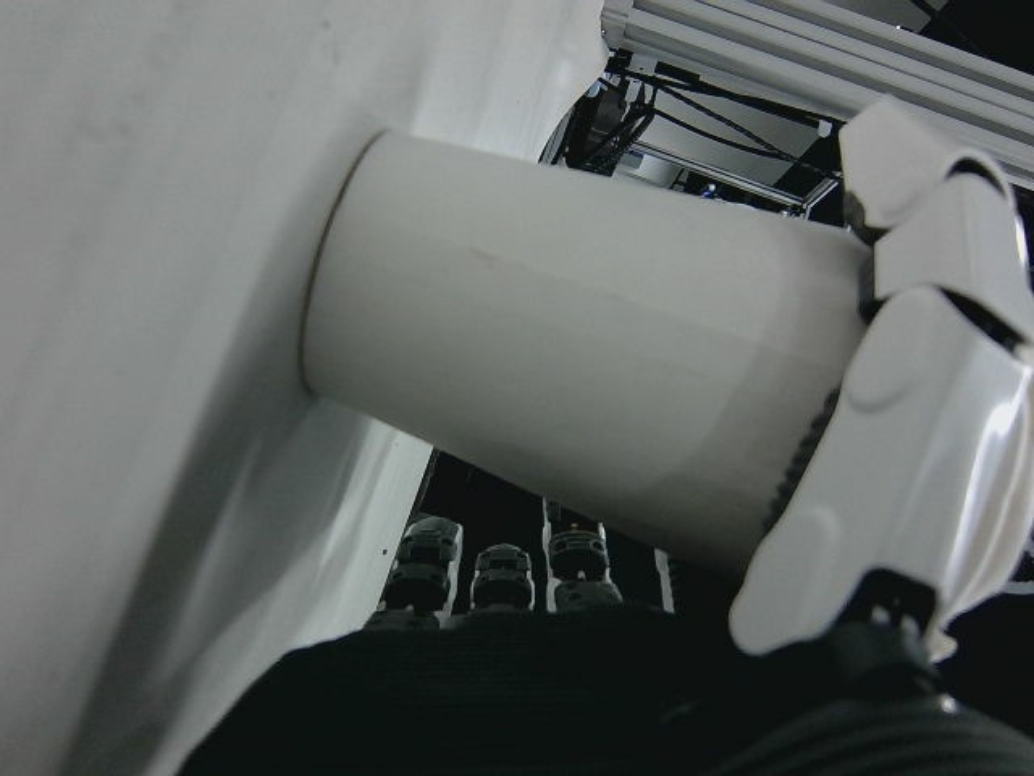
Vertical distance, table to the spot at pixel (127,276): 0 mm
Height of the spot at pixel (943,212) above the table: 80 mm
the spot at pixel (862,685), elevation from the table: 79 mm
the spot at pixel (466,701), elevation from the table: 45 mm
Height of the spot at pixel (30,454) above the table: 0 mm
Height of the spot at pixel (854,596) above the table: 79 mm
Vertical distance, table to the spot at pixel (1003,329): 87 mm
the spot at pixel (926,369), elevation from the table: 80 mm
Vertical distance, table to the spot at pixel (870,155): 76 mm
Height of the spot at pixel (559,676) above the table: 55 mm
